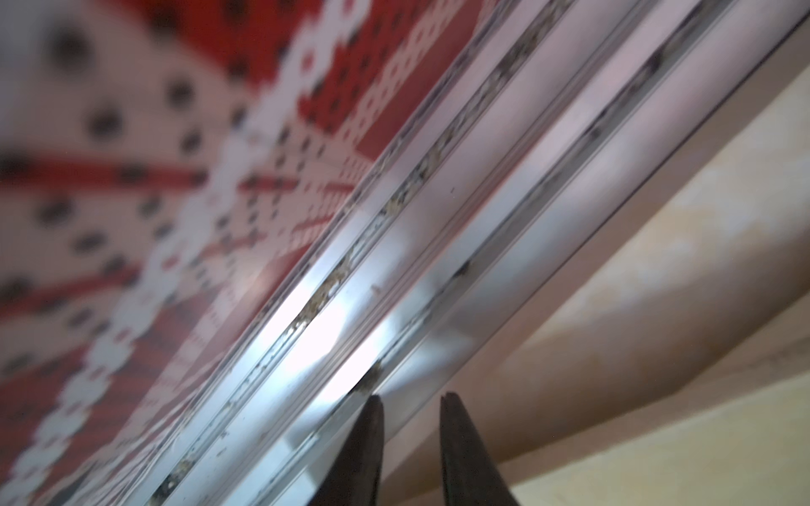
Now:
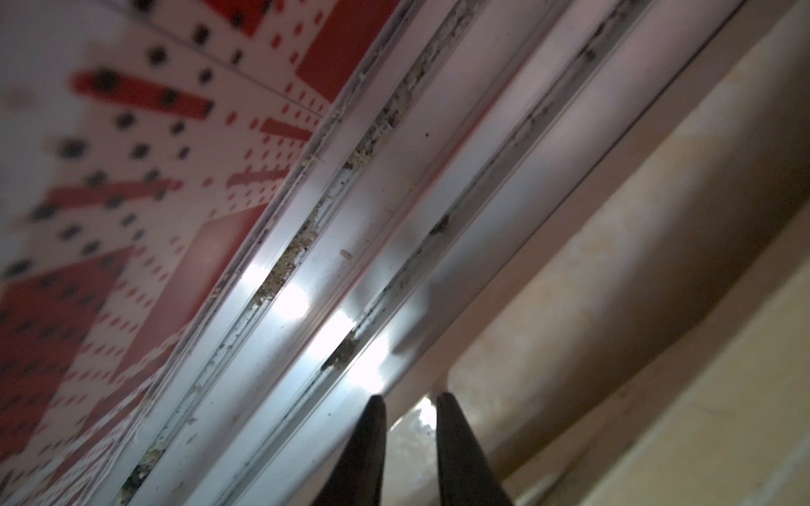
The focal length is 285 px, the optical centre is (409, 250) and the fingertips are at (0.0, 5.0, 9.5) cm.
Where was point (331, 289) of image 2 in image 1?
[360, 319]
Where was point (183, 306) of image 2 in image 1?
[235, 327]
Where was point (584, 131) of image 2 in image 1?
[591, 196]
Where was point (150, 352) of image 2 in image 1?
[204, 367]
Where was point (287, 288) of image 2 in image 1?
[320, 316]
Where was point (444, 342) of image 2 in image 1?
[461, 377]
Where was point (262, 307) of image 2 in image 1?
[297, 332]
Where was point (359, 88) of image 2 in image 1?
[397, 150]
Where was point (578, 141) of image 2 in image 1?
[585, 204]
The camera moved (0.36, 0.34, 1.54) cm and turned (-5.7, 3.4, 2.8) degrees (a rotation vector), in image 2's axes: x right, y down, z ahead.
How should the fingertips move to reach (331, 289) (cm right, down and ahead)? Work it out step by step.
In image 1: (360, 319)
Lens distortion: small
With the camera's turn undone = (360, 319) rotated by (5.7, -3.4, -2.8) degrees = (346, 293)
Disparity in x = 346 - 331 = 15 px
Pixels from centre = 346 - 409 = -63 px
Depth = (focal length * move right - pixels from centre * move ahead) / disparity = (285 * 0.36 - (-63) * 1.54) / 15 = (102.6 - (-97.02)) / 15 = 199.62 / 15 = 13.3 cm
Right of the camera = (x - centre x) * depth / focal length = (331 - 409) * 13.3 / 285 = -3.6 cm
Down from the camera = (y - centre y) * depth / focal length = (289 - 250) * 13.3 / 285 = 1.8 cm
Offset = (right, down, depth) - fingertips = (-3.6, 1.8, 13.3) - (0.0, 5.0, 9.5) = (-3.6, -3.2, 3.8) cm
If I closed now, would that point be between the fingertips? no
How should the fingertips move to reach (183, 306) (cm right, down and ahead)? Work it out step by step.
In image 1: (235, 327)
Lens distortion: small
With the camera's turn undone = (235, 327) rotated by (5.7, -3.4, -2.8) degrees = (219, 308)
Disparity in x = 219 - 183 = 36 px
Pixels from centre = 219 - 409 = -190 px
Depth = (focal length * move right - pixels from centre * move ahead) / disparity = (285 * 0.36 - (-190) * 1.54) / 36 = (102.6 - (-292.6)) / 36 = 395.2 / 36 = 11.0 cm
Right of the camera: about -8.7 cm
Down from the camera: about 2.0 cm
Offset = (right, down, depth) - fingertips = (-8.7, 2.0, 11.0) - (0.0, 5.0, 9.5) = (-8.7, -3.0, 1.5) cm
If I closed now, would that point be between the fingertips? no
